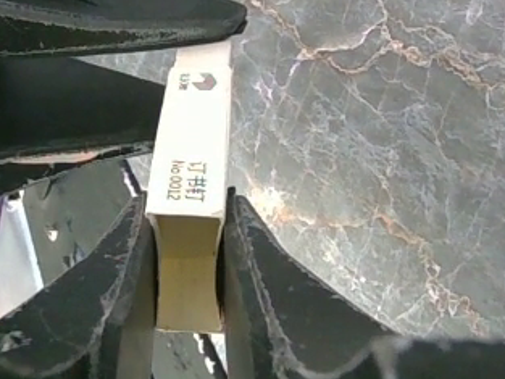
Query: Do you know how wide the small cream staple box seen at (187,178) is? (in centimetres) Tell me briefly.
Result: Just about 1.4 centimeters.
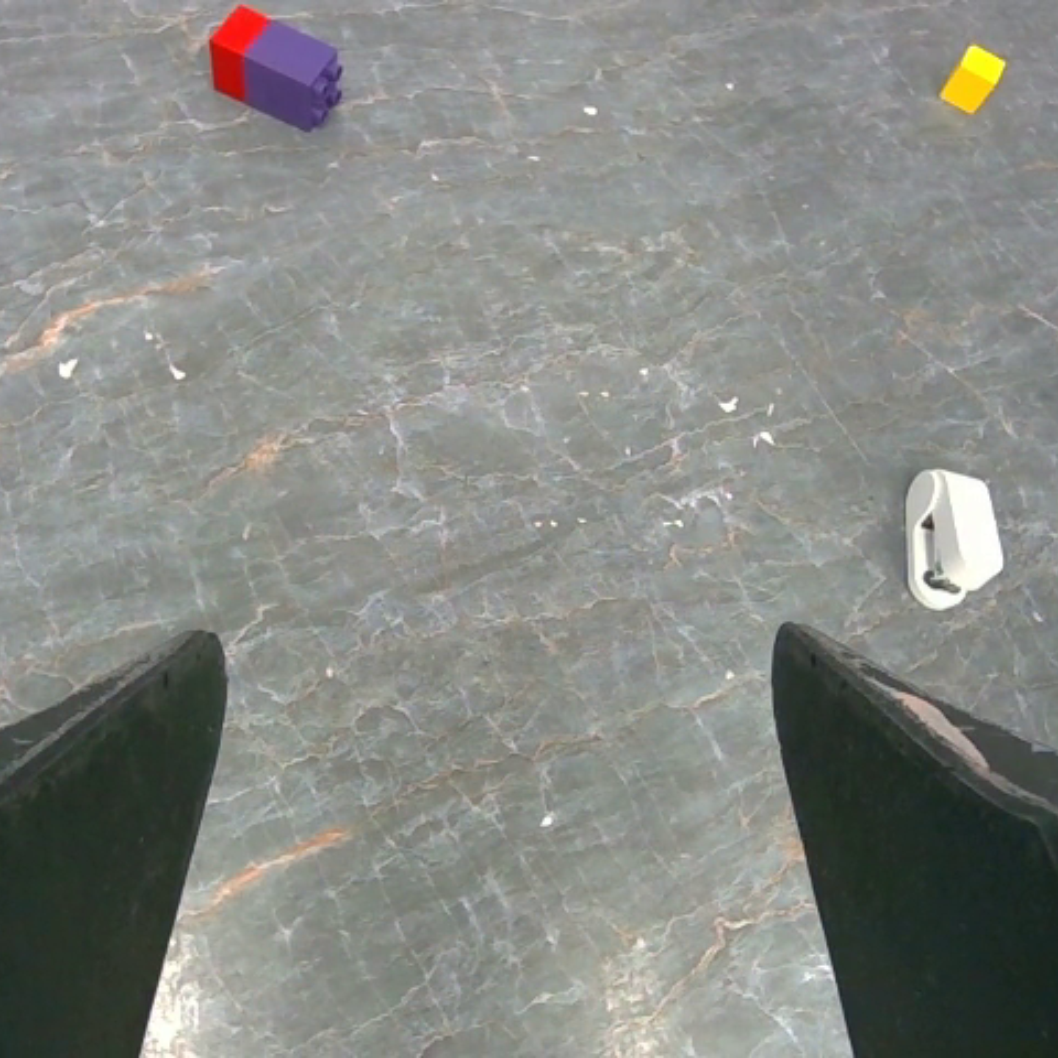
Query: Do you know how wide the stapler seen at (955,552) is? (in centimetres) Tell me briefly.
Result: Just about 4.0 centimeters.
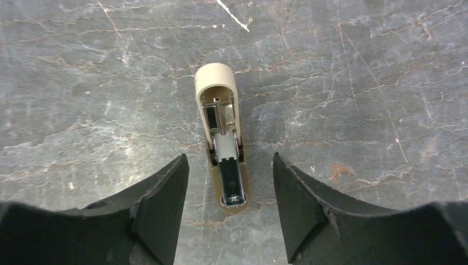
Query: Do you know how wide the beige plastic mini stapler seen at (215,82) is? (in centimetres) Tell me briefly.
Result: Just about 2.6 centimeters.
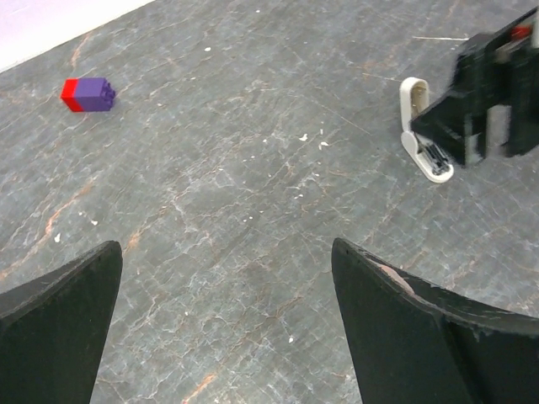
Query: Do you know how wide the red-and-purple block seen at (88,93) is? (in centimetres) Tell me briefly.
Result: Just about 4.4 centimeters.
